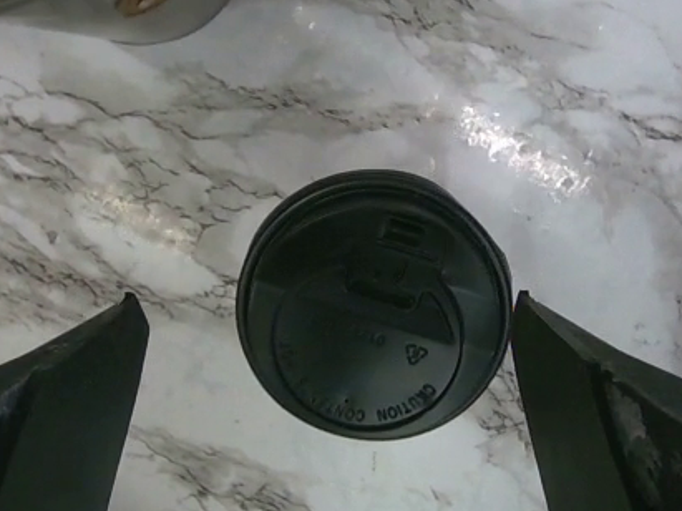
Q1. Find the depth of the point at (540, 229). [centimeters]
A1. Depth: 31.0 cm.

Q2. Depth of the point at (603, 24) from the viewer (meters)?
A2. Close to 0.284 m.

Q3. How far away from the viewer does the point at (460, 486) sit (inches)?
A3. 13.7 in or so.

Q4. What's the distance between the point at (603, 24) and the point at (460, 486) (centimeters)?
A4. The distance is about 24.1 cm.

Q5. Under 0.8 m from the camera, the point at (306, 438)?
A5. yes

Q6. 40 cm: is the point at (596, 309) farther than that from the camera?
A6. no

